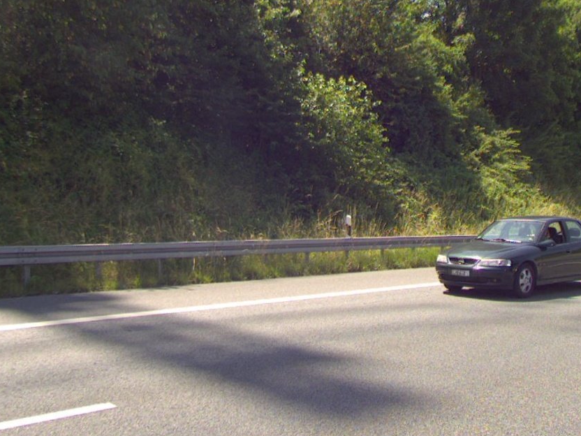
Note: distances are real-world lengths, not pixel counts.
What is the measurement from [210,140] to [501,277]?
1304 centimetres

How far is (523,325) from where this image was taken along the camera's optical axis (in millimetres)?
8986

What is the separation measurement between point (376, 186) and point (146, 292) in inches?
508

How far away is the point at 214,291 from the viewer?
12.4 meters

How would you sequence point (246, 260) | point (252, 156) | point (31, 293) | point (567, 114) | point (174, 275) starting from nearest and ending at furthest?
point (31, 293) → point (174, 275) → point (246, 260) → point (252, 156) → point (567, 114)

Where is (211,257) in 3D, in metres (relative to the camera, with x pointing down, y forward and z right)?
(0.80, 14.80, -1.69)

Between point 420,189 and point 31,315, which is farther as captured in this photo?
point 420,189

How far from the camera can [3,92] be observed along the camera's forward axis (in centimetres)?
1942

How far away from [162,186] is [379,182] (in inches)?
328

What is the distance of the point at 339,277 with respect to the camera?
15.0 m

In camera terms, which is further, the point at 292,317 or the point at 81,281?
the point at 81,281

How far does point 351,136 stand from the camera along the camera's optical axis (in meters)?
23.6

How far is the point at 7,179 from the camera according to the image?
1711 centimetres

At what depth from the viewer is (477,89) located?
3418 cm

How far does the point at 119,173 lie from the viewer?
18.8 m

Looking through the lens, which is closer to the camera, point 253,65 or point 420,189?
point 253,65

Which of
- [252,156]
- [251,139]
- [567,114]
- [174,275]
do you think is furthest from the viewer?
[567,114]

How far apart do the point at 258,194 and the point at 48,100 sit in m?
7.27

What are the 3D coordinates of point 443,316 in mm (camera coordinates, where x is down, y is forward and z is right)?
(1345, 9884, 2183)

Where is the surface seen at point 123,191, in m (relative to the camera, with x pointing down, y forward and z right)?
(-0.68, 18.50, -4.43)

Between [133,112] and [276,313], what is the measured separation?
1335 centimetres

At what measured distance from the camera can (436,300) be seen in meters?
11.4

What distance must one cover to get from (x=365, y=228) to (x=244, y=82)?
6259 millimetres
